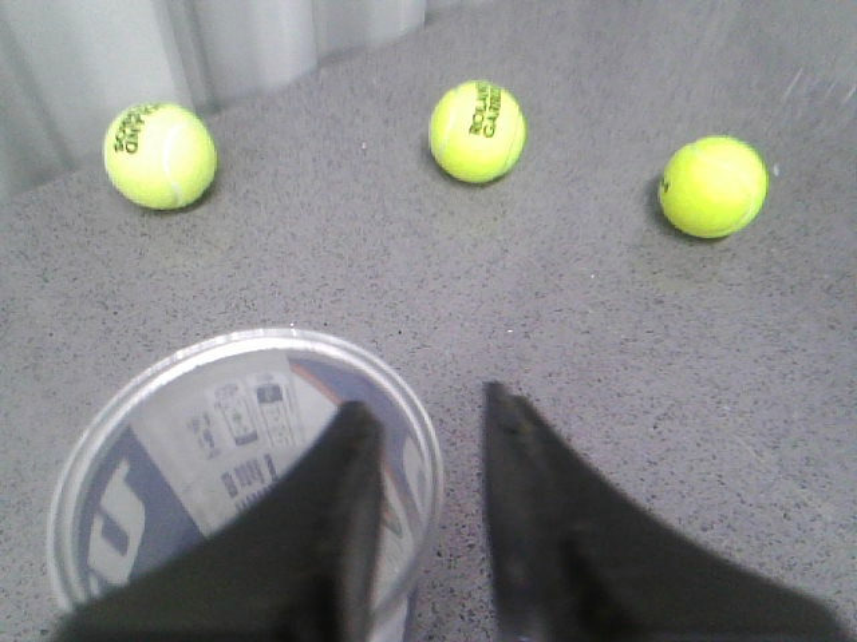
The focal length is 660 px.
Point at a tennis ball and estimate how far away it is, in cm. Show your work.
Pixel: (158, 147)
Edges: (160, 103), (160, 209)
Span in pixels = 209 - 103 = 106 px
Physical span ~ 6.4 cm
Depth = focal length * physical span / span in pixels = 660 * 6.4 / 106 = 39.8 cm
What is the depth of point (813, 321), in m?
0.429
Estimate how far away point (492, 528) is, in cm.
7.0
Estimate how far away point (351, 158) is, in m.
0.482
